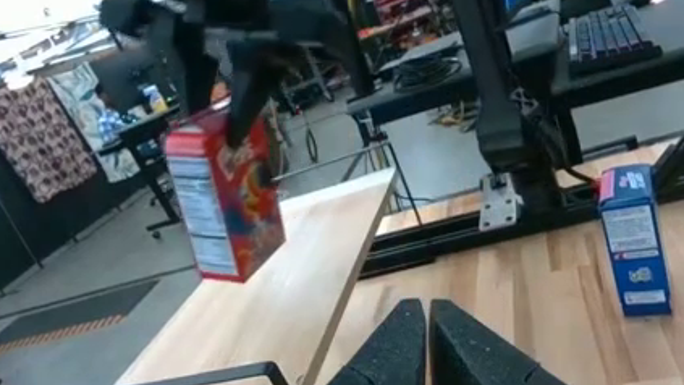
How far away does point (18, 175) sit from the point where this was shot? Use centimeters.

516.9 centimeters.

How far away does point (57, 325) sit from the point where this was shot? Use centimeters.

364.7 centimeters.

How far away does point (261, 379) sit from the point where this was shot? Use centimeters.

35.4 centimeters.

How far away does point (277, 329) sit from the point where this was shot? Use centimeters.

41.2 centimeters.

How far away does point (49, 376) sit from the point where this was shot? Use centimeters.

296.5 centimeters.

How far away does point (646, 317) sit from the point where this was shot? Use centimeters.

45.2 centimeters.

